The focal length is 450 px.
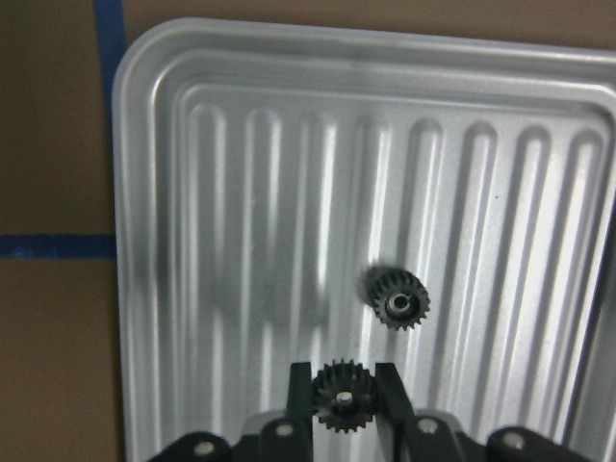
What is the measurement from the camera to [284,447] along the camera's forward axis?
107mm

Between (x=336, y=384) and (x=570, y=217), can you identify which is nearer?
(x=336, y=384)

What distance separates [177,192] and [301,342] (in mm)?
93

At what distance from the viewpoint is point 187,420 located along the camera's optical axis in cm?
22.3

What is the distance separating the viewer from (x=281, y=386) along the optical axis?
0.225 meters

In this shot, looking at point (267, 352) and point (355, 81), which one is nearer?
point (355, 81)

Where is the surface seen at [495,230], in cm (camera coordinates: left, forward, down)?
(-8.8, 21.3, 0.0)

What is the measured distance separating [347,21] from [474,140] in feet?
0.249

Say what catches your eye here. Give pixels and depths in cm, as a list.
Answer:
- ribbed silver tray (192, 241): 20.5 cm
- small dark bearing gear (344, 384): 14.8 cm

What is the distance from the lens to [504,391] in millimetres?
232

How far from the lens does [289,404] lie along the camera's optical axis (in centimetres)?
13.0

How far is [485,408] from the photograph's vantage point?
0.234 m

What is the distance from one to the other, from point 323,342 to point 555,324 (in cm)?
11.8

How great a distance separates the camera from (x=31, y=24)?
0.180 metres

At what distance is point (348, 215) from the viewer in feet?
0.684

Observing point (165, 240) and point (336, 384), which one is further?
point (165, 240)

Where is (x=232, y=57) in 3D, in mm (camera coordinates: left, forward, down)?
(32, 187, -72)

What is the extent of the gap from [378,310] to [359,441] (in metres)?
0.076
